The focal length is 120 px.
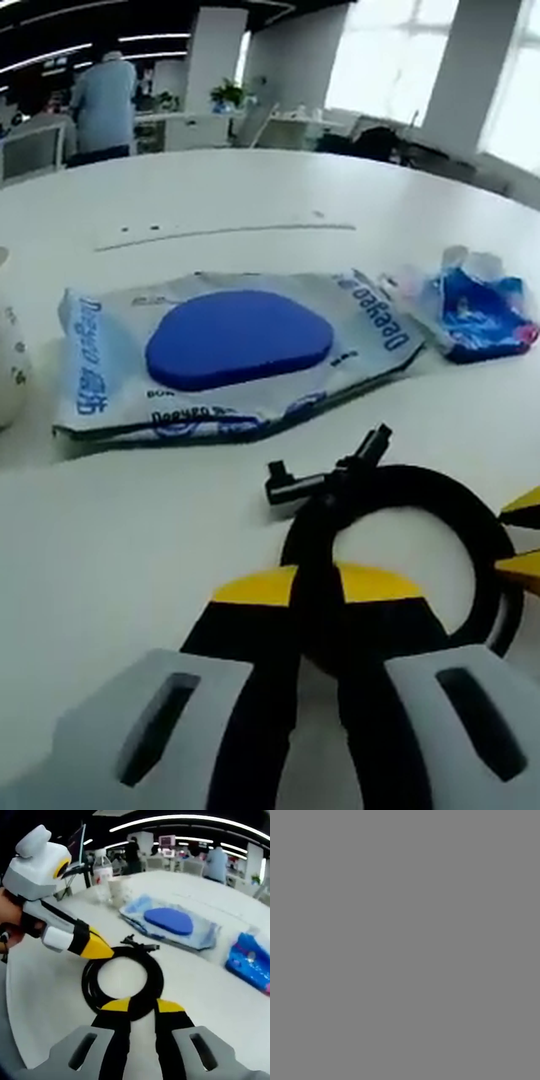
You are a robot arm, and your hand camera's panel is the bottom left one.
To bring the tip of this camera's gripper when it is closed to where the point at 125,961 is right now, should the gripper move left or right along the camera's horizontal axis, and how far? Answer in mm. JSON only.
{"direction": "left", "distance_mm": 31}

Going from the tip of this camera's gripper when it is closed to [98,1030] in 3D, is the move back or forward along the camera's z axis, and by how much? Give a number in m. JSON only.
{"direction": "back", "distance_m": 0.070}

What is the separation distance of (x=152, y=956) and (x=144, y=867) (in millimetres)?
3639

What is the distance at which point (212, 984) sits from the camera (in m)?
0.130

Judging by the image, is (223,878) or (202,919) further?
(223,878)

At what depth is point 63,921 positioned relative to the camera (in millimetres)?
110

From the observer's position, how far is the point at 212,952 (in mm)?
171

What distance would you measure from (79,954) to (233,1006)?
0.205 m

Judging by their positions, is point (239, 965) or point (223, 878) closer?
point (239, 965)

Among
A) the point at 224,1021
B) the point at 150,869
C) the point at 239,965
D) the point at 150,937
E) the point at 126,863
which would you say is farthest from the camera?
the point at 126,863

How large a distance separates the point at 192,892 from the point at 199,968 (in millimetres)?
367

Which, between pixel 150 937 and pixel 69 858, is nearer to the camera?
pixel 69 858

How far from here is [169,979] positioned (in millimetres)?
145

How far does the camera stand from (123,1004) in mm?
93

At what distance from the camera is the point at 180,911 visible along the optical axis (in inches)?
9.89

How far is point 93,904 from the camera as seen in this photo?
365 millimetres

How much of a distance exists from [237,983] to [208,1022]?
79mm

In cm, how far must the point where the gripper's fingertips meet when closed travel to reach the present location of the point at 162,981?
2.4

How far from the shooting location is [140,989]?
140 mm

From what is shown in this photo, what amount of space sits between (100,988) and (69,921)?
3.82 inches

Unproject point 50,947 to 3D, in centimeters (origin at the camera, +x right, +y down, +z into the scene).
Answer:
(-9.4, 0.2, 11.0)

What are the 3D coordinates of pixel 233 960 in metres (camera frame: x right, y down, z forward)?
(0.151, 0.023, 0.137)

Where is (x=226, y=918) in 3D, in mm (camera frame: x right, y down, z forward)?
(251, -76, 252)

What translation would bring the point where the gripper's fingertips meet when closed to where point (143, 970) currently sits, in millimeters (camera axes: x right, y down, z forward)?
(-7, -23, 35)

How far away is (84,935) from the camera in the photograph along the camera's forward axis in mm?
125

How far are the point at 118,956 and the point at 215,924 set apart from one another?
20.0 centimetres

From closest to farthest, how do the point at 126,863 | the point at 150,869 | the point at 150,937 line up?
the point at 150,937 < the point at 150,869 < the point at 126,863
